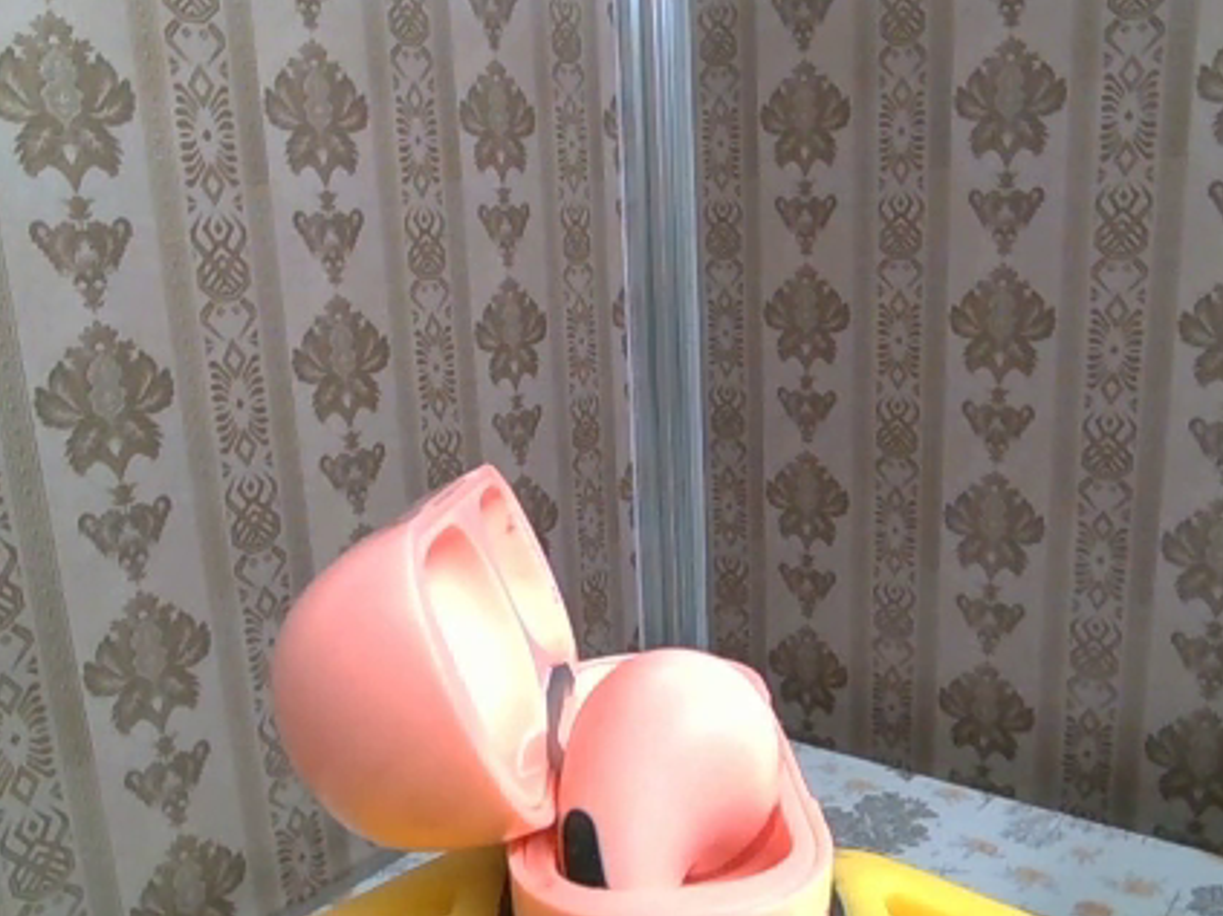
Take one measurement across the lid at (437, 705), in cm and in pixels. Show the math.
Real span ≈ 2.0 cm
Opposite edges: (368, 539), (494, 841)
Span in the image = sqrt((494 - 368)^2 + (841 - 539)^2) = 327 px
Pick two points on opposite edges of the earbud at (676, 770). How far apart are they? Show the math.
Real span ≈ 1.5 cm
Opposite edges: (562, 770), (779, 770)
Span in the image = 779 - 562 = 217 px
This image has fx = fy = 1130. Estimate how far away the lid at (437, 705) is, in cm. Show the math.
Distance from the camera = focal length * real span / span in the image = 1130 * 2.0 / 327 = 6.9 cm
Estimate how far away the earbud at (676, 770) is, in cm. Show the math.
Distance from the camera = focal length * real span / span in the image = 1130 * 1.5 / 217 = 7.8 cm
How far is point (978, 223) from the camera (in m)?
0.713
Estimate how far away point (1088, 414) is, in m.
0.698
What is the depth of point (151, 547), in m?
0.564
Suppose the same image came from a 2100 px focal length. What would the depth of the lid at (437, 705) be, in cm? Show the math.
Distance from the camera = focal length * real span / span in the image = 2100 * 2.0 / 327 = 12.8 cm
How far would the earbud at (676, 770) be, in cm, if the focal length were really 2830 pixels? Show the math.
Distance from the camera = focal length * real span / span in the image = 2830 * 1.5 / 217 = 19.6 cm
